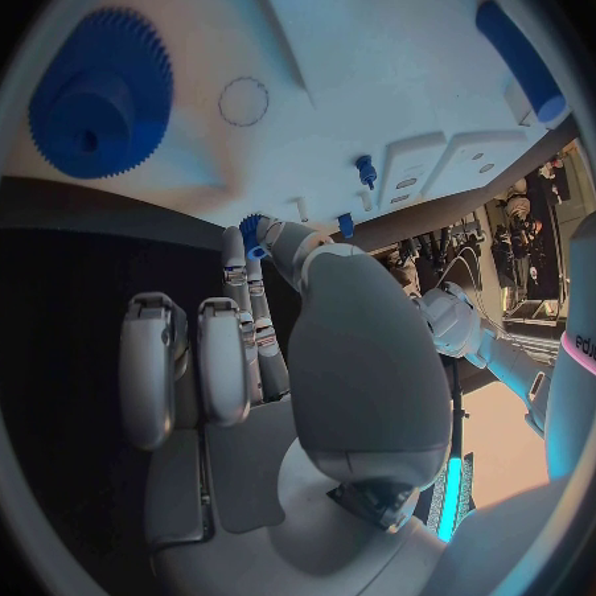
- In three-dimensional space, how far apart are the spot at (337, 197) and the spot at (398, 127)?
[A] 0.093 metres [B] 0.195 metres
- [A] 0.093 metres
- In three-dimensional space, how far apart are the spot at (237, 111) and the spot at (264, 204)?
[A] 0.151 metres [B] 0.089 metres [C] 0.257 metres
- [B] 0.089 metres
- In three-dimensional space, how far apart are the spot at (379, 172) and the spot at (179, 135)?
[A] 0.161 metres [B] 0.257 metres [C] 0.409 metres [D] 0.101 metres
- [A] 0.161 metres
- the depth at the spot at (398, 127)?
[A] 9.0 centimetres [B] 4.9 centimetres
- [A] 9.0 centimetres
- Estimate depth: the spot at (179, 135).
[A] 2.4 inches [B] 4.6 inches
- [A] 2.4 inches
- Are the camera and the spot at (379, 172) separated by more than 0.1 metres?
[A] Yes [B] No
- [A] Yes
